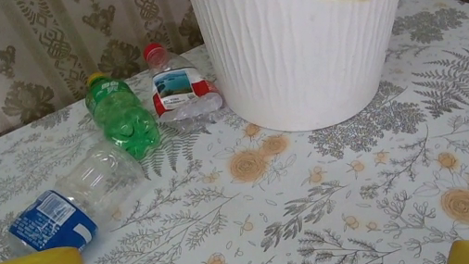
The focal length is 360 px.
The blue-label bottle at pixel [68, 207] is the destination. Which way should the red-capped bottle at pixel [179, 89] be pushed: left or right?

left

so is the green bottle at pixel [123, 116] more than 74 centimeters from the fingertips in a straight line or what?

no

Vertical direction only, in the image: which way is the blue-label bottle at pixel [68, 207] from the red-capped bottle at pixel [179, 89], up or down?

down

